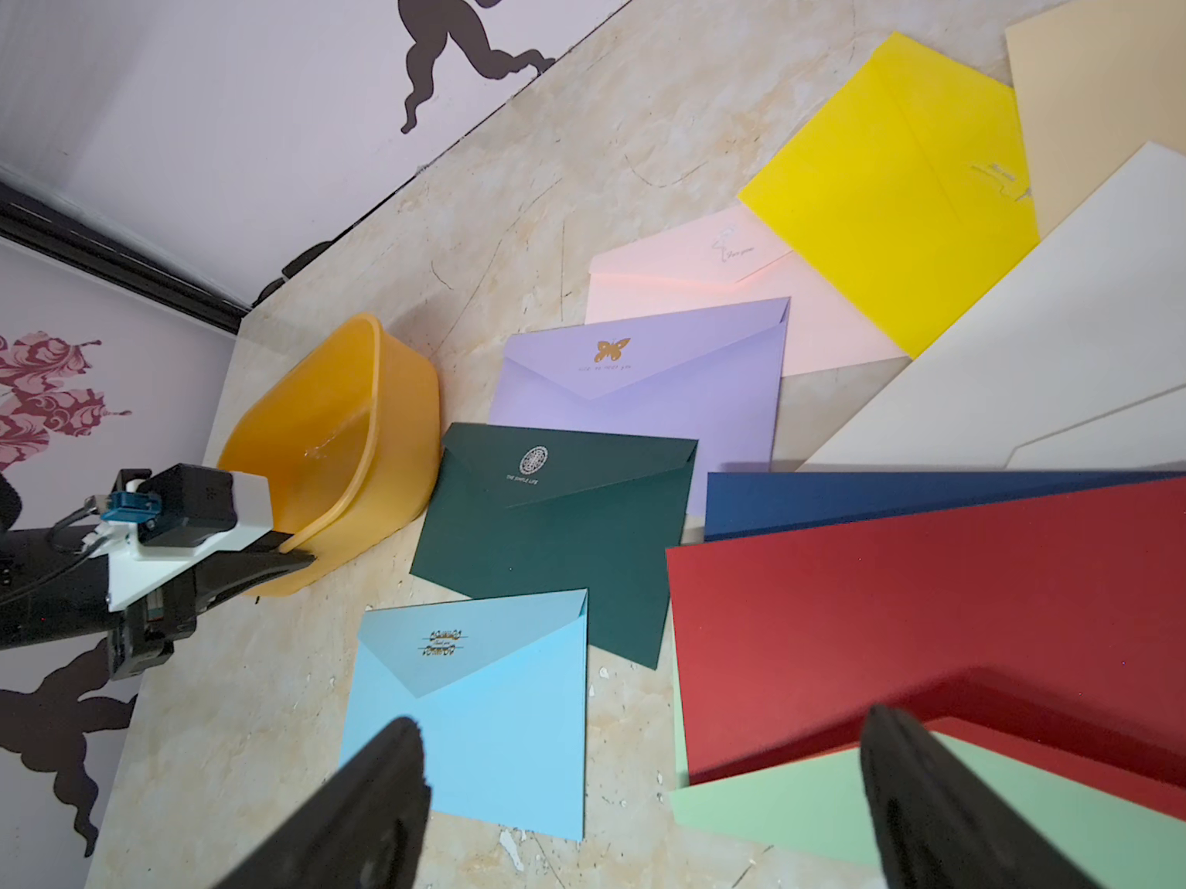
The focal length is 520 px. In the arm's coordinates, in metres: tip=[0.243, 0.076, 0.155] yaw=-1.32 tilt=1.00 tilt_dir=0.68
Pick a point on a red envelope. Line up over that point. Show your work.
Red envelope: pixel (1167, 632)
Going straight down, the gripper lands at: (844, 714)
Error right in the image ≈ 0.098 m
Error up in the image ≈ 0.024 m
Image right, in the arm's axes = (cos(yaw), sin(yaw)) = (cos(-1.32), sin(-1.32)) = (0.248, -0.969)
Image up, in the arm's axes = (-sin(yaw), cos(yaw)) = (0.969, 0.248)
Move = error right · image right + error up · image up = 0.098 · (0.248, -0.969) + 0.024 · (0.969, 0.248) = (0.048, -0.089) m
New position = tip + move = (0.243, 0.076) + (0.048, -0.089) = (0.291, -0.013) m
Length of the move = √(0.048² + (-0.089)²) = 0.101 m
Lined up before the move (within 0.02 m)? 0.101 ≥ 0.02, so no
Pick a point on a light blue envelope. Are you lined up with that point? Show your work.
Light blue envelope: pixel (475, 665)
Going straight down, the gripper lands at: (844, 714)
Error right in the image ≈ -0.222 m
Error up in the image ≈ 0.020 m
Image right, in the arm's axes = (cos(yaw), sin(yaw)) = (cos(-1.32), sin(-1.32)) = (0.248, -0.969)
Image up, in the arm's axes = (-sin(yaw), cos(yaw)) = (0.969, 0.248)
Move = error right · image right + error up · image up = -0.222 · (0.248, -0.969) + 0.020 · (0.969, 0.248) = (-0.036, 0.220) m
New position = tip + move = (0.243, 0.076) + (-0.036, 0.220) = (0.207, 0.296) m
Length of the move = √((-0.036)² + 0.220²) = 0.223 m
Lined up (within 0.02 m)? 0.223 ≥ 0.02, so no
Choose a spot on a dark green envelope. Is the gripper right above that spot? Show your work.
Dark green envelope: pixel (558, 510)
Going straight down, the gripper lands at: (844, 714)
Error right in the image ≈ -0.161 m
Error up in the image ≈ 0.103 m
Image right, in the arm's axes = (cos(yaw), sin(yaw)) = (cos(-1.32), sin(-1.32)) = (0.248, -0.969)
Image up, in the arm's axes = (-sin(yaw), cos(yaw)) = (0.969, 0.248)
Move = error right · image right + error up · image up = -0.161 · (0.248, -0.969) + 0.103 · (0.969, 0.248) = (0.060, 0.182) m
New position = tip + move = (0.243, 0.076) + (0.060, 0.182) = (0.303, 0.258) m
Length of the move = √(0.060² + 0.182²) = 0.192 m
Lined up (within 0.02 m)? 0.192 ≥ 0.02, so no
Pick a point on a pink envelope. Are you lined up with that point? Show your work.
Pink envelope: pixel (718, 259)
Going straight down, the gripper lands at: (844, 714)
Error right in the image ≈ -0.042 m
Error up in the image ≈ 0.230 m
Image right, in the arm's axes = (cos(yaw), sin(yaw)) = (cos(-1.32), sin(-1.32)) = (0.248, -0.969)
Image up, in the arm's axes = (-sin(yaw), cos(yaw)) = (0.969, 0.248)
Move = error right · image right + error up · image up = -0.042 · (0.248, -0.969) + 0.230 · (0.969, 0.248) = (0.212, 0.098) m
New position = tip + move = (0.243, 0.076) + (0.212, 0.098) = (0.455, 0.174) m
Length of the move = √(0.212² + 0.098²) = 0.234 m
Lined up (within 0.02 m)? 0.234 ≥ 0.02, so no
